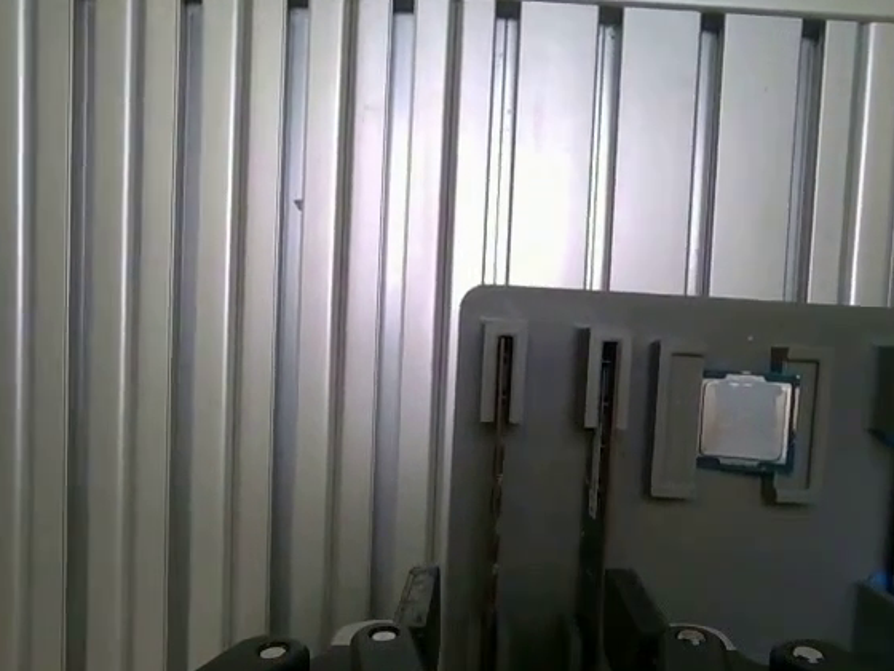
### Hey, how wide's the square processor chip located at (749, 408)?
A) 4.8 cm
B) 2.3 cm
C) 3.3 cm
C)

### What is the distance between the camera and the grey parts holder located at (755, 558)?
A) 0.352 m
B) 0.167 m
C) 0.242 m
C)

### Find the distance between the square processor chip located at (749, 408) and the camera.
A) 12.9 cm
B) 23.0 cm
B)

